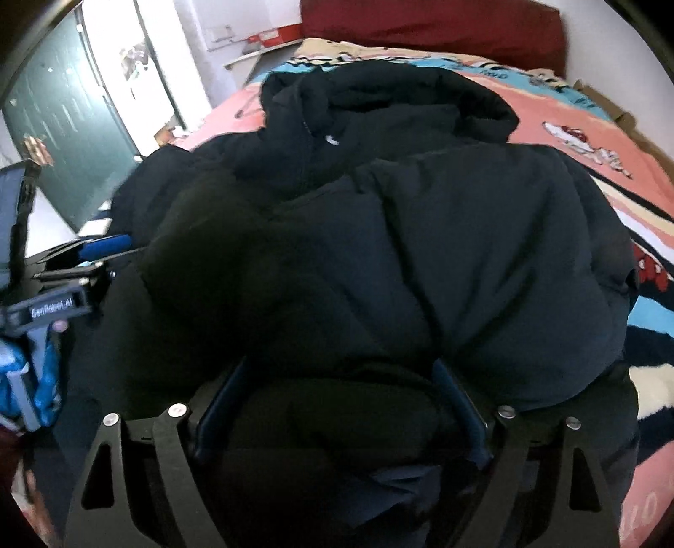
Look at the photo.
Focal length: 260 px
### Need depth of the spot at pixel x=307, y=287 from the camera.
0.105 metres

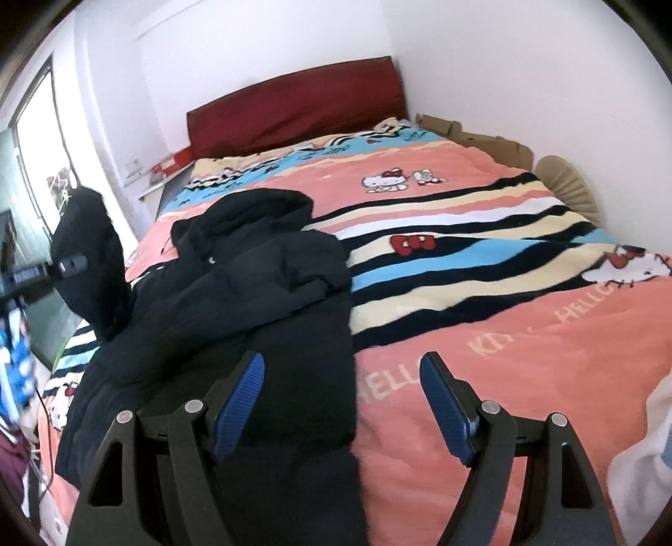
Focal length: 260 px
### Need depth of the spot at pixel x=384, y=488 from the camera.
0.143 metres

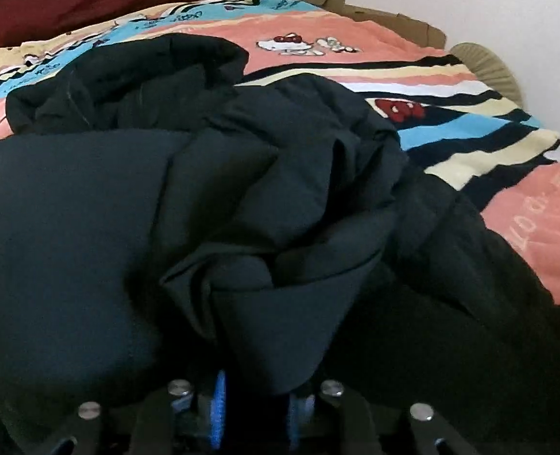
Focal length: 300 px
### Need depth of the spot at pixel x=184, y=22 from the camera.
0.820 metres

